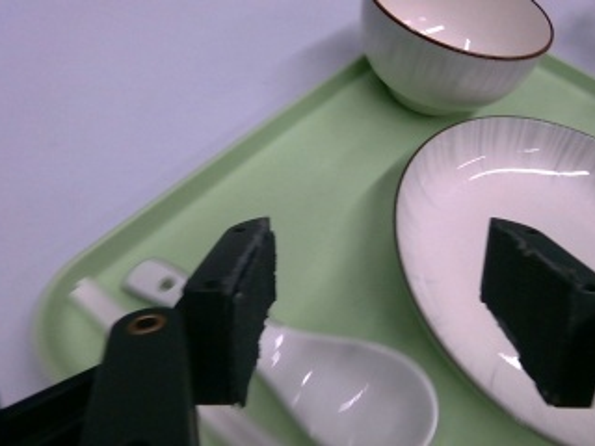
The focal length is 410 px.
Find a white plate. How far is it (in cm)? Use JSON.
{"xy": [517, 170], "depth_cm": 26.0}
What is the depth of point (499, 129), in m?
0.26
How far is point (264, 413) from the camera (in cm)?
15.7
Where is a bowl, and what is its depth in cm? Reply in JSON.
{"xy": [454, 51], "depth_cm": 20.5}
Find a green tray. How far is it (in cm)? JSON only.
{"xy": [309, 171], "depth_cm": 23.0}
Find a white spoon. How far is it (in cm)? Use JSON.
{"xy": [354, 389], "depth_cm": 16.7}
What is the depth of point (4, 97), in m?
0.22
